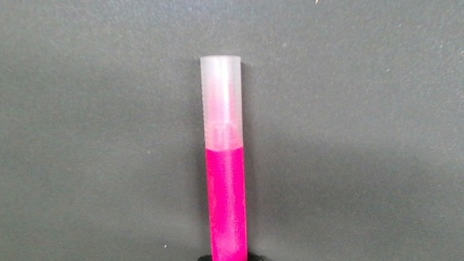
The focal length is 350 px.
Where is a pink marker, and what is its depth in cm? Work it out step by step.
Pixel: (227, 221)
Opposite edges: (209, 207), (246, 206)
Apparent size = √((246 - 209)² + (207 - 206)²) = 37 px
Real size ≈ 1.5 cm
Distance from the camera = focal length × real size / apparent size = 350 × 1.5 / 37 = 14.2 cm
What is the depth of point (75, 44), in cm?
14.0
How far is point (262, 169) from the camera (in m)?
0.151
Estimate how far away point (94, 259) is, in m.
0.163
